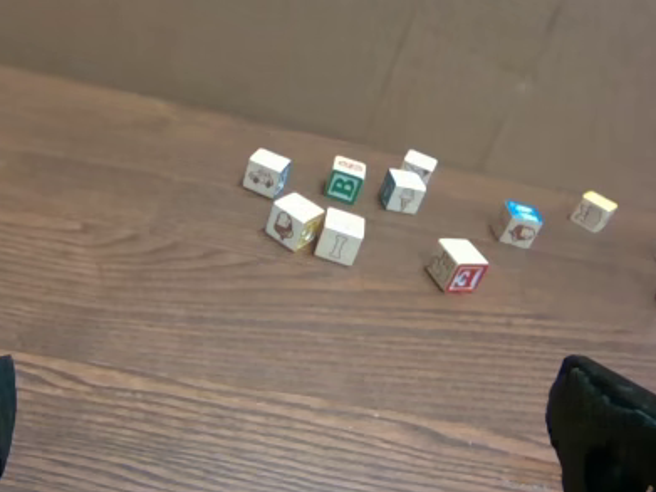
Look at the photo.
Q1. Along the tool's pointing axis, how far past the tip is the pale hammer-printed wooden cube near (344, 225), in cm?
A1. 28.9

Q2. Along the tool's pointing axis, how far past the tip is the hammer-print cube near (296, 217), in cm?
A2. 28.8

Q3. need to line the fingers up with the pale hammer-printed wooden cube near (344, 225), which way, left or right?
A3. right

Q4. For alignment with the hammer-print cube near (296, 217), is a left correction of the hand required? Return a boolean.
A4. false

